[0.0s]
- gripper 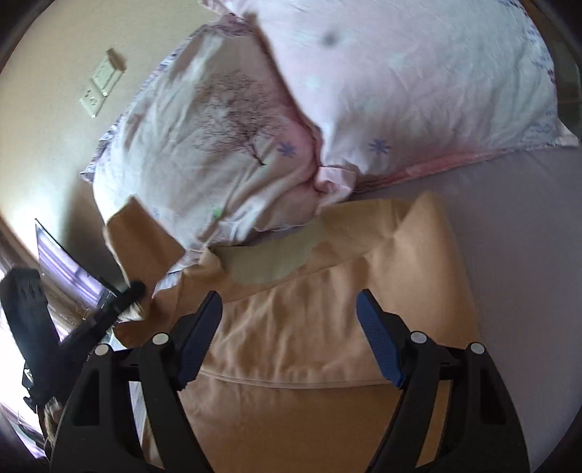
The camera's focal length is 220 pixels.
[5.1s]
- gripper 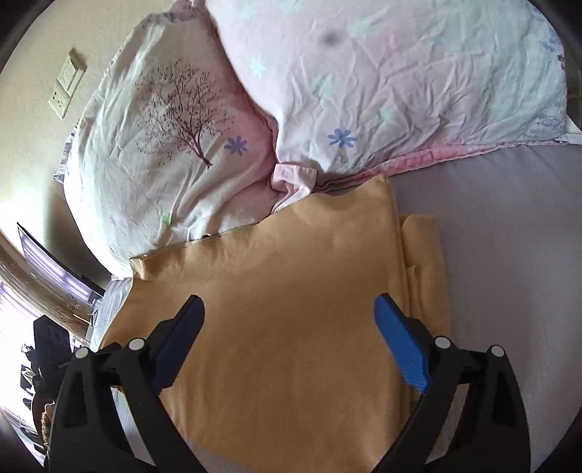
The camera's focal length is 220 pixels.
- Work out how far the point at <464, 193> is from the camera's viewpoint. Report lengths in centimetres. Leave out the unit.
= 16.6
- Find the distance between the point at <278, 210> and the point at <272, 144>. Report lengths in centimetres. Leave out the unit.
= 8.3
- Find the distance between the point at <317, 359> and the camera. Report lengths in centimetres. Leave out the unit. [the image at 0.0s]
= 18.7
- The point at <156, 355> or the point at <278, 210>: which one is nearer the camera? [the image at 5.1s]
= point at <156, 355>
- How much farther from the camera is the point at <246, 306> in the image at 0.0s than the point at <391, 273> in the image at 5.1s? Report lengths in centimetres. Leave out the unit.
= 12.8
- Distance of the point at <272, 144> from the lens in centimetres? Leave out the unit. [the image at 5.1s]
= 26.1
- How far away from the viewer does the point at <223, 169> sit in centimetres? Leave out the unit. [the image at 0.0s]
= 29.2
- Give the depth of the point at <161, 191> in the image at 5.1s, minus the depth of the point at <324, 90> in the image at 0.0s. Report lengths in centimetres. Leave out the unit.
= 3.8
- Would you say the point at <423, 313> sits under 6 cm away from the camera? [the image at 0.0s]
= No
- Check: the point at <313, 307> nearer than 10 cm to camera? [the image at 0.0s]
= No
